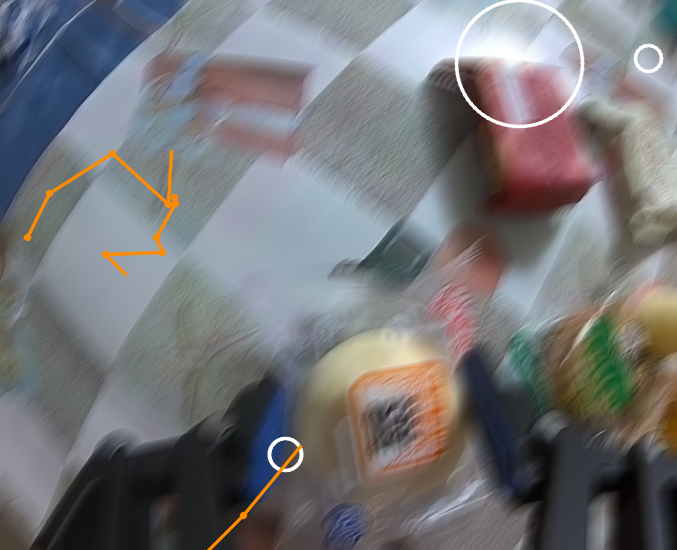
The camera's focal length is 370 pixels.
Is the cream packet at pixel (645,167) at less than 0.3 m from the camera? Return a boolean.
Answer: true
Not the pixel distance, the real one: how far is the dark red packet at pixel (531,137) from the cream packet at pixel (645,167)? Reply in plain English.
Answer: roughly 0.08 m
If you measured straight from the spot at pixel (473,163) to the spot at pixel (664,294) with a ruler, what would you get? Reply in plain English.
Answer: It comes to 0.12 m.
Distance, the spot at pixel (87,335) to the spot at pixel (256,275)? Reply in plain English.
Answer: Just about 0.09 m.
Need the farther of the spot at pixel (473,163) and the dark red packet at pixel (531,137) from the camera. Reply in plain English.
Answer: The more distant is the spot at pixel (473,163).
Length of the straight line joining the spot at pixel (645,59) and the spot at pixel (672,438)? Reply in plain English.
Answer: approx 0.26 m
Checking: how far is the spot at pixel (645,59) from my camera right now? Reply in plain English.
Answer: Close to 0.17 m.
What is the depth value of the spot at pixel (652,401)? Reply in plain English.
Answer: That's 0.14 m.
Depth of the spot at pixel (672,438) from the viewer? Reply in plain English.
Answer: About 0.11 m.
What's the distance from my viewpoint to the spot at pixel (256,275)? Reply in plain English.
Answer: The depth is 0.14 m.
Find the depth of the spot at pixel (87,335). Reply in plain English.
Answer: Somewhere near 0.14 m.
